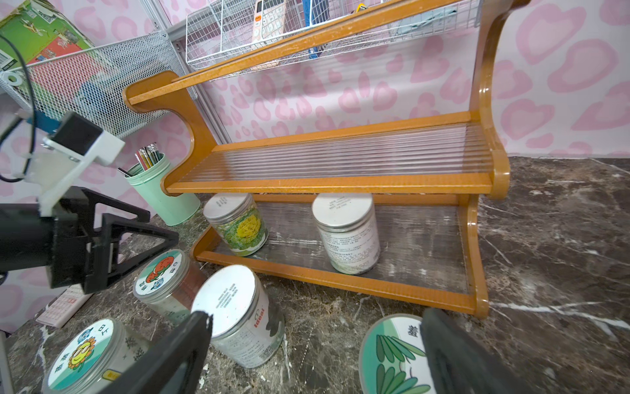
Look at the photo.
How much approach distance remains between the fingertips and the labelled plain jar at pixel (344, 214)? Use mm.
Still 186 mm.
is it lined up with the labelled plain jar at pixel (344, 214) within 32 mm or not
no
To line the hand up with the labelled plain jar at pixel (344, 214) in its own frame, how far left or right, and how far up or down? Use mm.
It's 40 mm right and 58 mm down.
